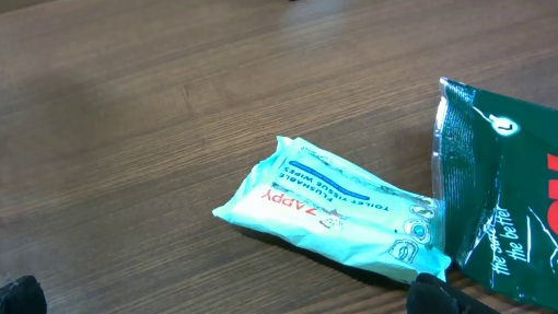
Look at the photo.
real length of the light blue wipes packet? 10.4 cm
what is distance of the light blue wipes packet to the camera 19.4 cm
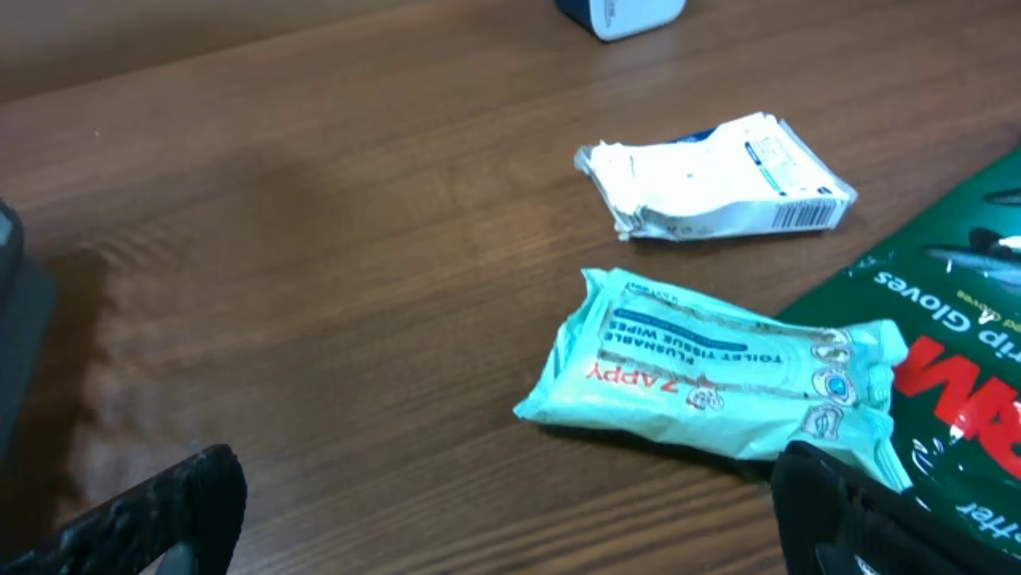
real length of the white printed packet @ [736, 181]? 11.8 cm
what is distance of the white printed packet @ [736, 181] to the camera 26.4 cm
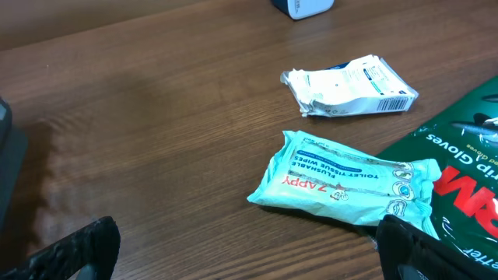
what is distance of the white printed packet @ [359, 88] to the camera 26.1 cm
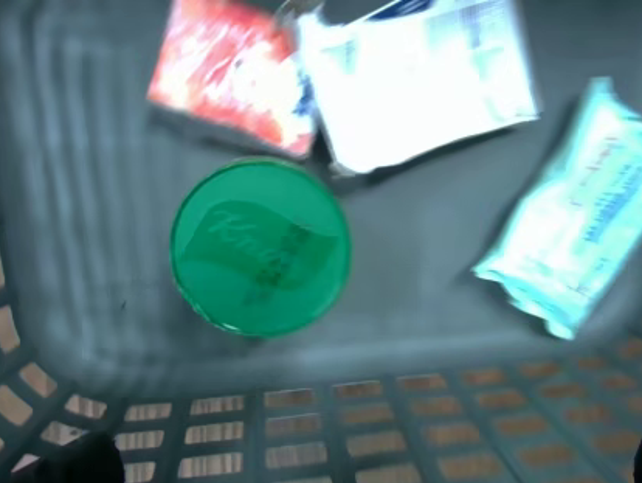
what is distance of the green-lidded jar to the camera 18.2 cm
